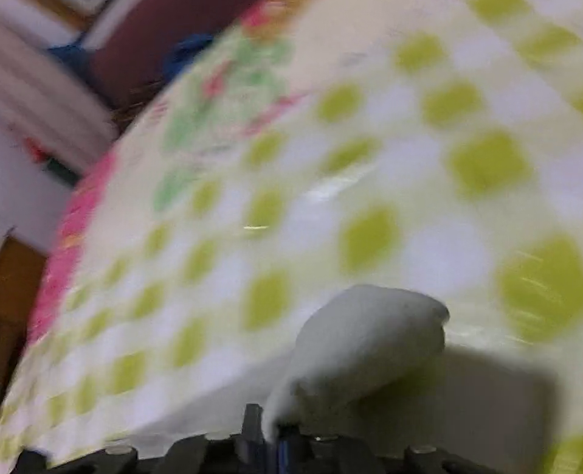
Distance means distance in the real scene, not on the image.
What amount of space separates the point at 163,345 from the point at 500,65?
1.512ft

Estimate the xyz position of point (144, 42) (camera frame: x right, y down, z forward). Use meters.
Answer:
(-0.705, -0.993, 2.043)

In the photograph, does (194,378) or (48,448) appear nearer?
(194,378)

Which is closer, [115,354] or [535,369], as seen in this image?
[535,369]

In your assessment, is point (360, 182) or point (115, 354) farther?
point (115, 354)

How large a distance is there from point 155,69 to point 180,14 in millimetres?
313

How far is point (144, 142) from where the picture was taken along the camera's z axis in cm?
109.6

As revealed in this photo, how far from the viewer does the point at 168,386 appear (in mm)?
435

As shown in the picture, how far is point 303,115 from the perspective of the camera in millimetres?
550

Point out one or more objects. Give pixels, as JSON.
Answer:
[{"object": "pale green pants", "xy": [362, 350]}]

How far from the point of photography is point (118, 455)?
3.12 inches

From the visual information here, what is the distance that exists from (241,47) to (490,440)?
0.928 m

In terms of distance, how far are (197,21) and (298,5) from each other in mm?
1317

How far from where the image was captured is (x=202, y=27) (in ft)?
6.430

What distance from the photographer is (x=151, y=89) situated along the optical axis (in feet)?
6.847

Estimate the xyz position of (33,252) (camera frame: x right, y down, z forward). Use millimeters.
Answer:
(-1029, 32, 1612)

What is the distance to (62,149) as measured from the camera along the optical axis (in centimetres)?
230.9

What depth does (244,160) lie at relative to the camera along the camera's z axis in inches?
23.11
